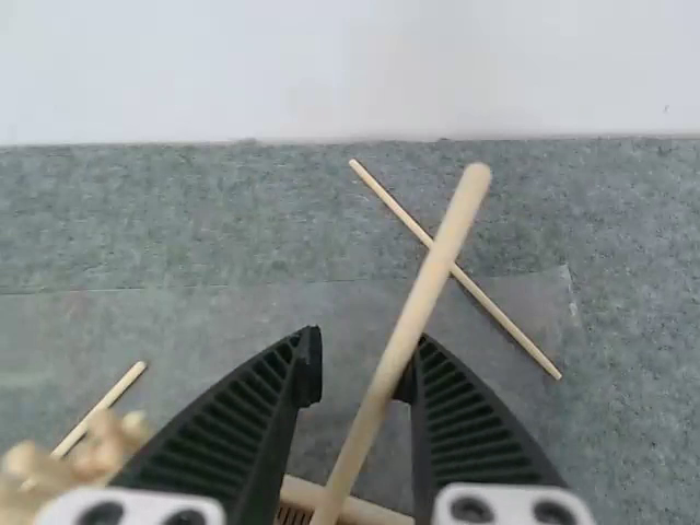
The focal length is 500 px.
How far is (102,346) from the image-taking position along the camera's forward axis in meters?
0.300

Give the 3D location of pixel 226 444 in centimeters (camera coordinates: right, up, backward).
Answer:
(-2.2, -3.4, -9.1)

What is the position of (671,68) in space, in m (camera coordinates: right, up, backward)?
(0.209, 0.122, -0.319)

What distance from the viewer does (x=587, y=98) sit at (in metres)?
0.343

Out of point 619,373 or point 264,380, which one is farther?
point 619,373

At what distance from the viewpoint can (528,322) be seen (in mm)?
311

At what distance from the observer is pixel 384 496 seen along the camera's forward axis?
269 mm

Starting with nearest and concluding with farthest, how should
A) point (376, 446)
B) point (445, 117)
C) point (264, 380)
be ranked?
point (264, 380) → point (376, 446) → point (445, 117)

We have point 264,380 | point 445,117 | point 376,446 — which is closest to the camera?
point 264,380

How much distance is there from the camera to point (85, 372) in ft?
0.964

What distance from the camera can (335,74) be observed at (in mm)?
320

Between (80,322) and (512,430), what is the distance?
0.287 metres

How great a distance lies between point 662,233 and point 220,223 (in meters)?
0.298

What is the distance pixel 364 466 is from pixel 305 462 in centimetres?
3.3

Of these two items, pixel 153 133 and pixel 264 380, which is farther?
pixel 153 133

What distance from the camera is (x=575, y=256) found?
0.330 metres

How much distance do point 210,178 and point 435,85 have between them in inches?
6.54

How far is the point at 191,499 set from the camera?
0.250 ft

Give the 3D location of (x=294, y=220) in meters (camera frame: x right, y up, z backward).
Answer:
(-0.034, 0.026, -0.335)

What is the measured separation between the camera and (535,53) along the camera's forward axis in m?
0.311

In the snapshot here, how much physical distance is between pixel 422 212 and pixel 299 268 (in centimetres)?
9.3

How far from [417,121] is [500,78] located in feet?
0.202

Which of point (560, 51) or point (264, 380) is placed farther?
point (560, 51)
